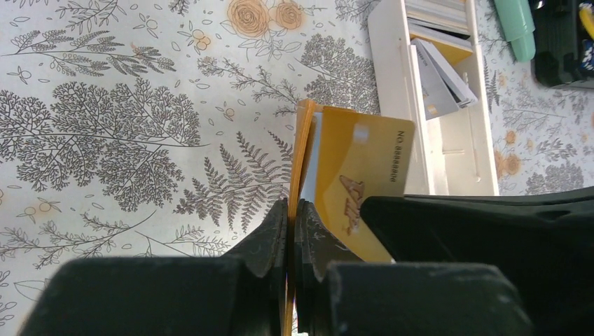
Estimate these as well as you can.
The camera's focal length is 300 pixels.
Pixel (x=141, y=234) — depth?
roughly 24.4 centimeters
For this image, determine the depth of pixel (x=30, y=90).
roughly 21.7 centimeters
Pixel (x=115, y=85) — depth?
roughly 23.7 centimeters
